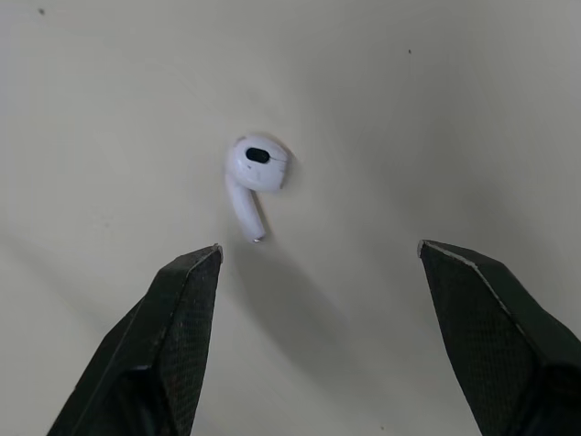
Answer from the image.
Checking: how far is the surface at [480, 301] from my camera right now (cm)?
7.1 centimeters

In terms of distance to the camera, which is greater: the surface at [319, 136] or the surface at [471, 267]?
the surface at [319, 136]

Give me the depth of the surface at [245, 230]. Report lengths in cm.
10.9 centimeters

How far is the surface at [245, 230] to the surface at [360, 307] (cm)?
4.5 centimeters

Guess how far the surface at [360, 307] is from the lens. Report lengths in cm.
11.6 centimeters

From where the camera sits, does the surface at [199, 263] lie nearer than the surface at [159, 331]? (yes/no)
no

